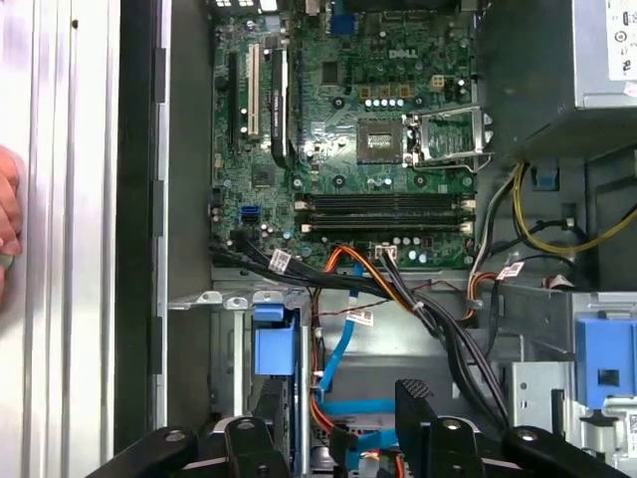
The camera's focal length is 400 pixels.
| point (113,102) depth (centimeters) | 40.4 |
| depth of point (540,126) (centimeters) | 26.2 |
| point (159,370) depth (centimeters) | 21.8 |
| farthest of point (117,289) and point (102,257) | point (102,257) |
| depth to point (456,134) (centimeters) | 36.7 |
